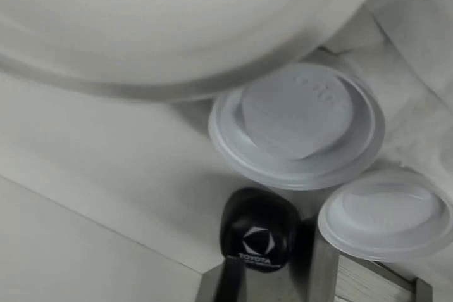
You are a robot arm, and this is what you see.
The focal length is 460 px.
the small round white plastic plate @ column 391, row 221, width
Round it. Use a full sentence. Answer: The small round white plastic plate @ column 391, row 221 is roughly 3 inches across.
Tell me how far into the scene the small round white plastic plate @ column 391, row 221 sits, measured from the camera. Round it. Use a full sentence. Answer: In camera coordinates, the small round white plastic plate @ column 391, row 221 has a depth of 13 inches.
